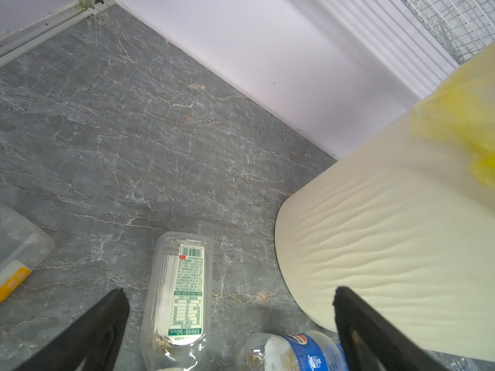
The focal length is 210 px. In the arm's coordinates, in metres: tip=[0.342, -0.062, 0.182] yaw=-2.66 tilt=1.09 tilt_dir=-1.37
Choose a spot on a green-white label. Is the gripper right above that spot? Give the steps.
Green-white label: pixel (186, 321)
Going straight down, the gripper lands at: (162, 312)
Gap right in the picture ≈ 0.021 m
Gap up in the picture ≈ -0.007 m
Picture right, in the arm's axes = (cos(yaw), sin(yaw)) = (cos(-2.66), sin(-2.66)) = (-0.886, -0.463)
Picture up, in the arm's axes = (-sin(yaw), cos(yaw)) = (0.463, -0.886)
Move = gap right · picture right + gap up · picture up = 0.021 · (-0.886, -0.463) + (-0.007) · (0.463, -0.886) = (-0.022, -0.004) m
New position = tip + move = (0.342, -0.062) + (-0.022, -0.004) = (0.320, -0.066) m
Distance to move = √((-0.022)² + (-0.004)²) = 0.022 m
Lined up (within 0.02 m)? 0.022 ≥ 0.02, so no
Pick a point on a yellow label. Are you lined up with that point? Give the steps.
Yellow label: pixel (23, 272)
Going straight down, the gripper lands at: (162, 312)
Gap right in the picture ≈ -0.109 m
Gap up in the picture ≈ 0.027 m
Picture right, in the arm's axes = (cos(yaw), sin(yaw)) = (cos(-2.66), sin(-2.66)) = (-0.886, -0.463)
Picture up, in the arm's axes = (-sin(yaw), cos(yaw)) = (0.463, -0.886)
Move = gap right · picture right + gap up · picture up = -0.109 · (-0.886, -0.463) + 0.027 · (0.463, -0.886) = (0.109, 0.027) m
New position = tip + move = (0.342, -0.062) + (0.109, 0.027) = (0.451, -0.035) m
Distance to move = √(0.109² + 0.027²) = 0.112 m
Lined up (within 0.02 m)? 0.112 ≥ 0.02, so no
